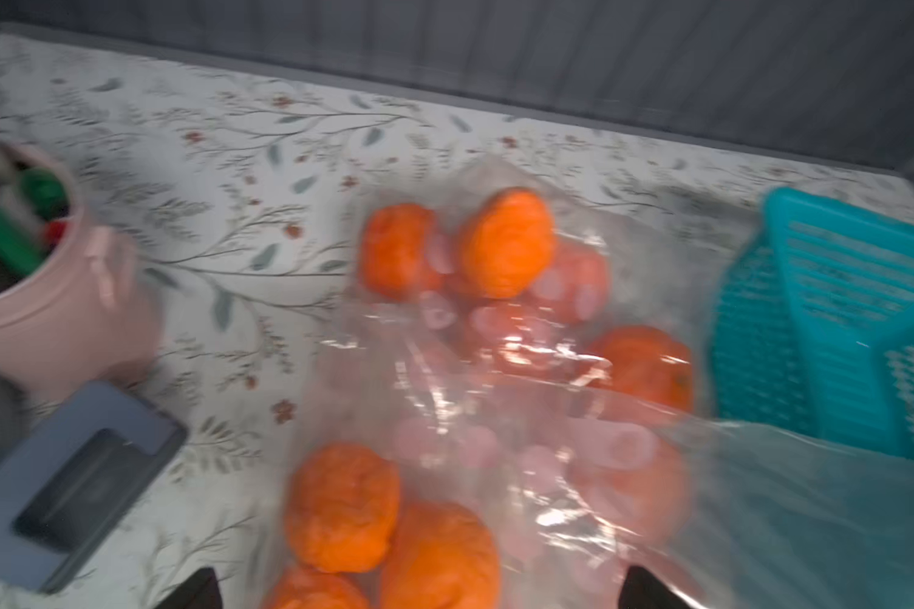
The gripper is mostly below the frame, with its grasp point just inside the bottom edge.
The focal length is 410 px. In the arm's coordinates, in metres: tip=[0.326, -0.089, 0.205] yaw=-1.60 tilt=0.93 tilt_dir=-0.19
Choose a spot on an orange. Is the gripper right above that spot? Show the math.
Orange: at (340, 516)
Where the gripper would land: (367, 575)
Error right in the image ≈ -0.017 m
Error up in the image ≈ 0.027 m
Image right, in the arm's axes = (cos(yaw), sin(yaw)) = (cos(-1.60), sin(-1.60)) = (-0.029, -1.000)
Image up, in the arm's axes = (-sin(yaw), cos(yaw)) = (1.000, -0.029)
Move = error right × image right + error up × image up = -0.017 × (-0.029, -1.000) + 0.027 × (1.000, -0.029) = (0.027, 0.016) m
Goal = tip + move = (0.326, -0.089) + (0.027, 0.016) = (0.353, -0.073) m
Distance to move = √(0.027² + 0.016²) = 0.031 m
Lined up (within 0.02 m)? 0.031 ≥ 0.02, so no
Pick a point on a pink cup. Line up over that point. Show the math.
Pink cup: at (68, 329)
Where the gripper would land: (367, 575)
Error right in the image ≈ -0.162 m
Error up in the image ≈ 0.109 m
Image right, in the arm's axes = (cos(yaw), sin(yaw)) = (cos(-1.60), sin(-1.60)) = (-0.029, -1.000)
Image up, in the arm's axes = (-sin(yaw), cos(yaw)) = (1.000, -0.029)
Move = error right × image right + error up × image up = -0.162 × (-0.029, -1.000) + 0.109 × (1.000, -0.029) = (0.114, 0.159) m
Goal = tip + move = (0.326, -0.089) + (0.114, 0.159) = (0.440, 0.070) m
Distance to move = √(0.114² + 0.159²) = 0.196 m
Lined up to begin with (within 0.02 m)? 0.196 ≥ 0.02, so no
